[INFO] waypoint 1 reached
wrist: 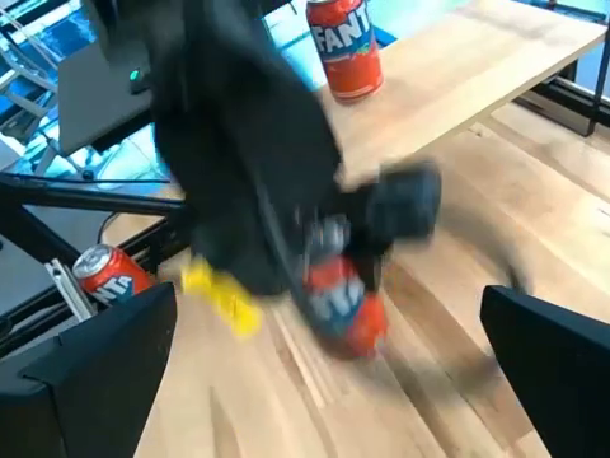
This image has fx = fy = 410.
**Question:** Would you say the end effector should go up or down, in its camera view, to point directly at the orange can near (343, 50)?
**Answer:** Up.

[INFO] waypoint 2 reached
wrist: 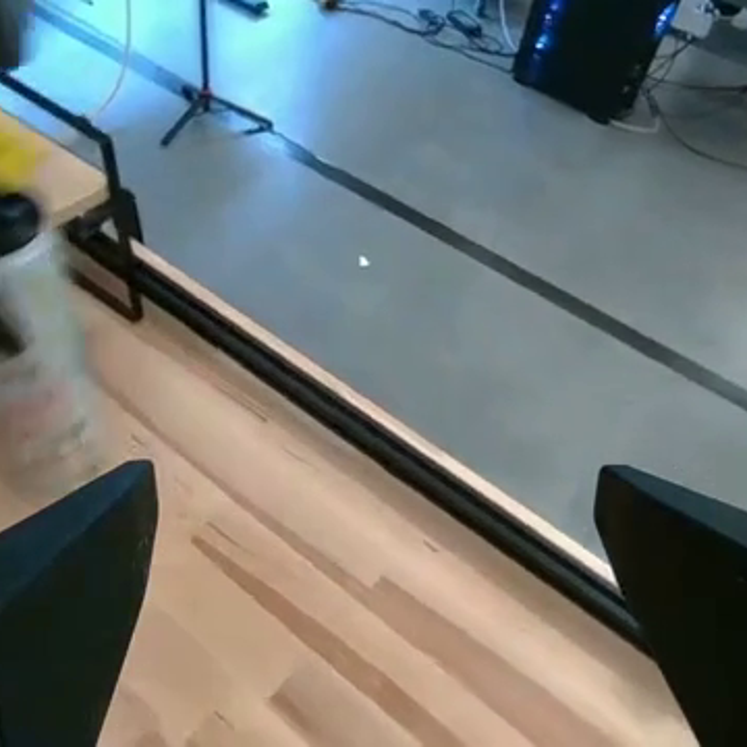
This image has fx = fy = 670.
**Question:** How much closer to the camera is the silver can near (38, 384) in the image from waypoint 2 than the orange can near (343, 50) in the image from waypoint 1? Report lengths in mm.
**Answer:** 145mm.

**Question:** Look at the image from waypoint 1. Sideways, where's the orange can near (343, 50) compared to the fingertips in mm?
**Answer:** Right: 35mm.

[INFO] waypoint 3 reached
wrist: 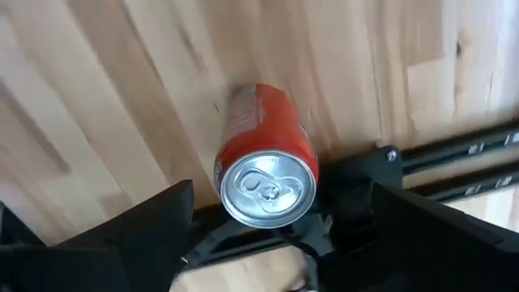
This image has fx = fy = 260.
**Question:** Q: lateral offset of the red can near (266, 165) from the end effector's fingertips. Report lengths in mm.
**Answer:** Left: 10mm.

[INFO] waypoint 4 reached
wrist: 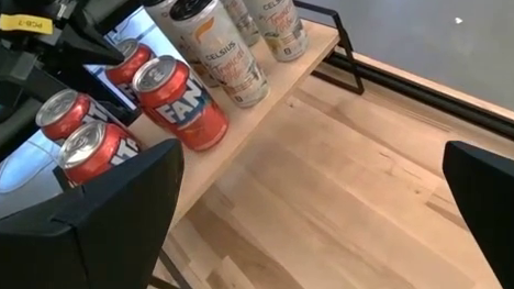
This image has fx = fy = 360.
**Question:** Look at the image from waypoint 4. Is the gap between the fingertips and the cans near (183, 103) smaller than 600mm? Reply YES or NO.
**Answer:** YES.

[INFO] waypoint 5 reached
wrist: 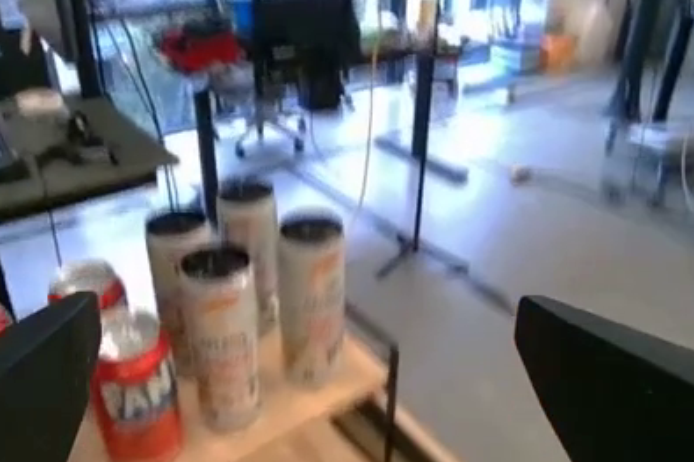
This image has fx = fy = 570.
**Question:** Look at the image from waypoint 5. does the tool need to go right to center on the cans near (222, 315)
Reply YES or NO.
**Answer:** NO.

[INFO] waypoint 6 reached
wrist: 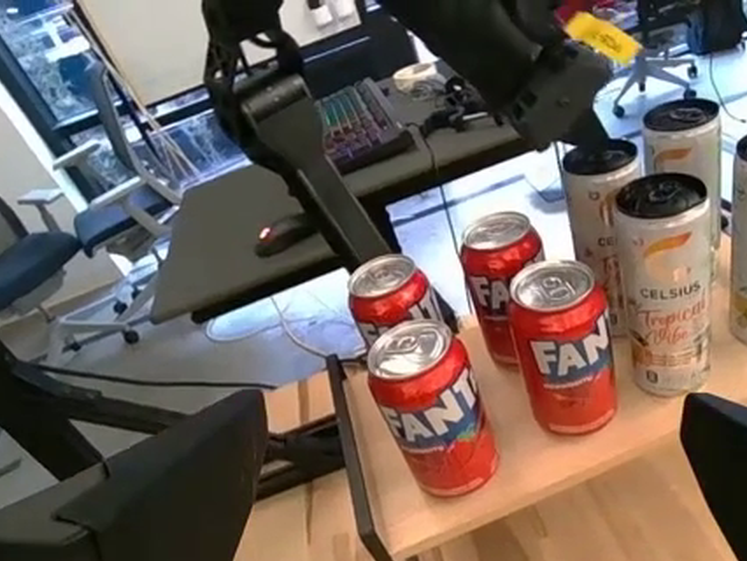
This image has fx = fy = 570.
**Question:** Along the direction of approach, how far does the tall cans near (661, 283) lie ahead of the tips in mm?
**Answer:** Roughly 247mm.

